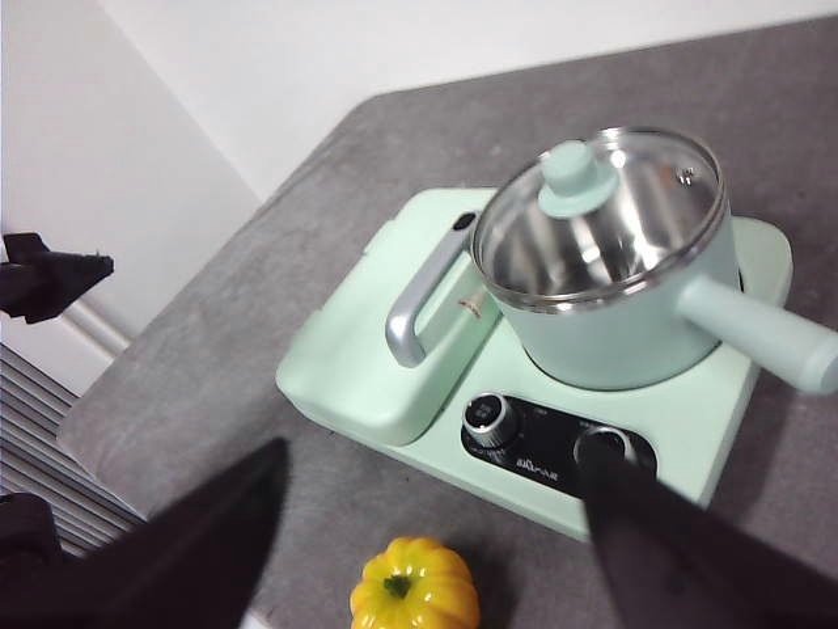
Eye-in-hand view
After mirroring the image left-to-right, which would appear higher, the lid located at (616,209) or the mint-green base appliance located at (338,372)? the lid
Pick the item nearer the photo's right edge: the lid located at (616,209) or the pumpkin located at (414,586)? the lid
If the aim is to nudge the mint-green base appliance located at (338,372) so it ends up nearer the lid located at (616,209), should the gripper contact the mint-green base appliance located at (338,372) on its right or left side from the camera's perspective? left
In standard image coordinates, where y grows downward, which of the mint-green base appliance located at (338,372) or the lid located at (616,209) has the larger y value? the mint-green base appliance
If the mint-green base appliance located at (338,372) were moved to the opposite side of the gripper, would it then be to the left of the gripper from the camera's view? no
